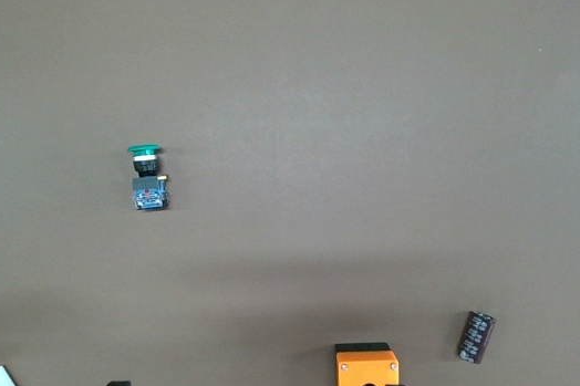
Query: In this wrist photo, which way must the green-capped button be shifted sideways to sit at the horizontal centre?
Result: right
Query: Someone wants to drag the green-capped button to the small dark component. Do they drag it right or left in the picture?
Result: right
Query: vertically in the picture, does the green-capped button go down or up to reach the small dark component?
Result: down
